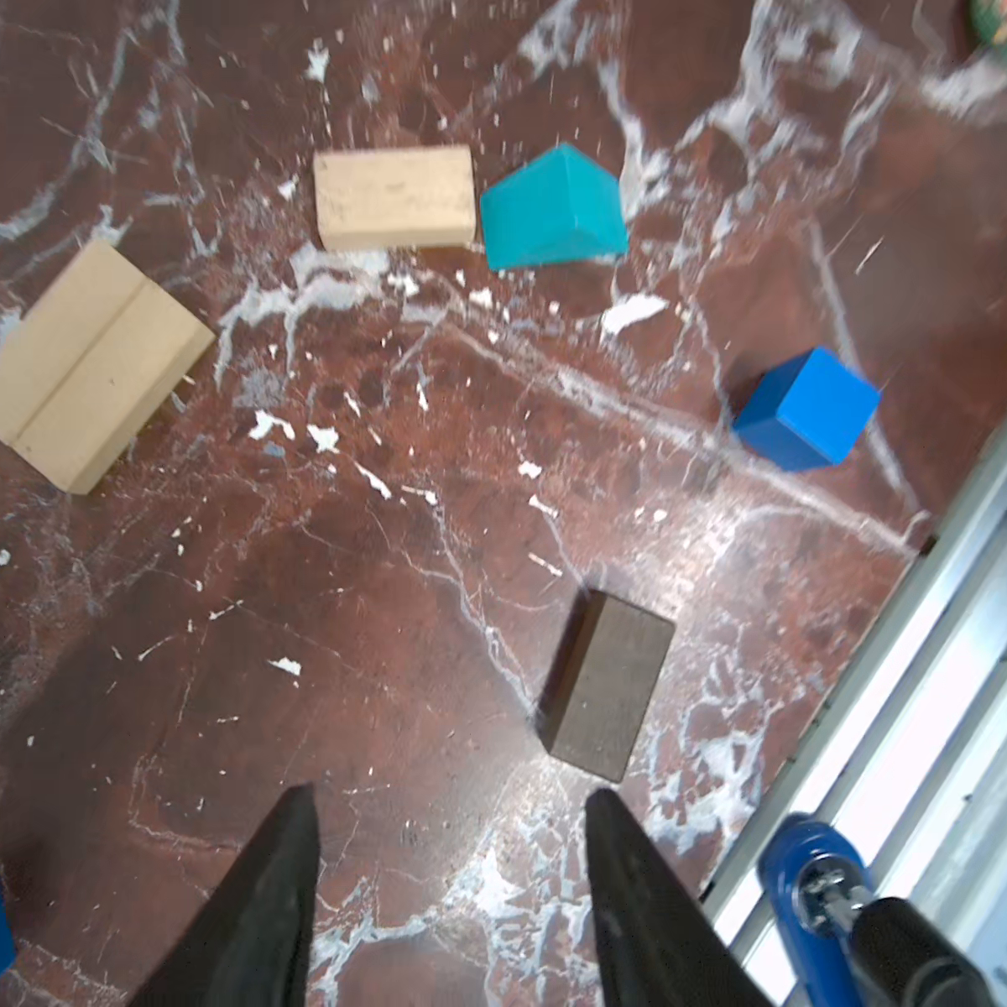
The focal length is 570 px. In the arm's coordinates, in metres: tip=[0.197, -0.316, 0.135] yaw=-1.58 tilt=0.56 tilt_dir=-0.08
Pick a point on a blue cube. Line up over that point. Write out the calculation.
Blue cube: pixel (811, 407)
Spot straight below the gripper: (438, 673)
Gap right in the image ~ 0.133 m
Gap up in the image ~ 0.092 m
Image right, in the arm's axes = (cos(yaw), sin(yaw)) = (cos(-1.58), sin(-1.58)) = (-0.009, -1.000)
Image up, in the arm's axes = (-sin(yaw), cos(yaw)) = (1.000, -0.009)
Move = gap right * image right + gap up * image up = 0.133 * (-0.009, -1.000) + 0.092 * (1.000, -0.009) = (0.091, -0.134) m
Target = tip + move = (0.197, -0.316) + (0.091, -0.134) = (0.288, -0.450) m
Length of the move = sqrt(0.091**2 + (-0.134)**2) = 0.162 m
Lined up before the move (within 0.02 m)? 0.162 >= 0.02, so no
